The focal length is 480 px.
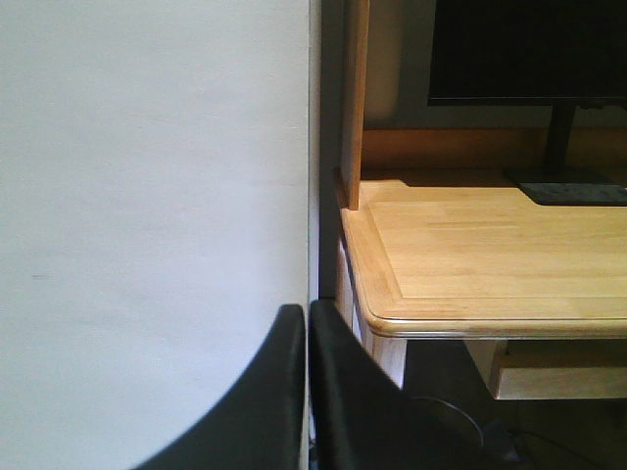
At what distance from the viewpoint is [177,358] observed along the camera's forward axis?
34.76 inches

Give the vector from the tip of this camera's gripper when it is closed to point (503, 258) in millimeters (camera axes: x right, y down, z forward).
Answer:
(255, 27, 505)

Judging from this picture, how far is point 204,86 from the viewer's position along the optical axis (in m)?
0.701

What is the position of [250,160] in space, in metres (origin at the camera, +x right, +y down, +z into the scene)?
(-0.082, -0.081, 0.745)

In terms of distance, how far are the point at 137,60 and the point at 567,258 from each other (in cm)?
63.3

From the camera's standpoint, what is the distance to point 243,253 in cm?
80.6

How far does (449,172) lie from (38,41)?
722mm

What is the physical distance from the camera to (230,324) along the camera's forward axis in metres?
0.859

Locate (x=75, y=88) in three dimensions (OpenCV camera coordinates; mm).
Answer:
(-324, -178, 698)

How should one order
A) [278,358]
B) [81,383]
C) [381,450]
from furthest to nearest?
[81,383] > [278,358] > [381,450]

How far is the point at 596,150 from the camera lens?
0.977 metres

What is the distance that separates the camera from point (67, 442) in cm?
95.3

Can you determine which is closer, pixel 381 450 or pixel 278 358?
pixel 381 450

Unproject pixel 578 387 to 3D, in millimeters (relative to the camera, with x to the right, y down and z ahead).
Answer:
(304, 193, 543)

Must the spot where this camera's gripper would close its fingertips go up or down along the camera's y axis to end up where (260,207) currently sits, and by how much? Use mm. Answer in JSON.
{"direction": "up", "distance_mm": 40}

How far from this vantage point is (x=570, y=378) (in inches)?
21.17

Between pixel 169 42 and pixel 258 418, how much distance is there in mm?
687

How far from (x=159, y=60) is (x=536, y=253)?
0.574m

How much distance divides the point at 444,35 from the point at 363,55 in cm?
15.7

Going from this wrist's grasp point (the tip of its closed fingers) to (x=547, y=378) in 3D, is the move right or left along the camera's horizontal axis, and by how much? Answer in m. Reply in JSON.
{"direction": "right", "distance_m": 0.267}

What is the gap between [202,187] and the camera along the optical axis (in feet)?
2.497

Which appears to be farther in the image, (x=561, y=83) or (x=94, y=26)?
(x=561, y=83)

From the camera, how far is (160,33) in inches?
26.48

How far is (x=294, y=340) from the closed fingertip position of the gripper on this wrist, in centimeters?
2.5

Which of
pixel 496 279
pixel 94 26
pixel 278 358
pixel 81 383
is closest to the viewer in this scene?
pixel 278 358

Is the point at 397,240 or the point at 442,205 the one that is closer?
the point at 397,240

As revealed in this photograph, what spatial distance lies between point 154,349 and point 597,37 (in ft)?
2.944
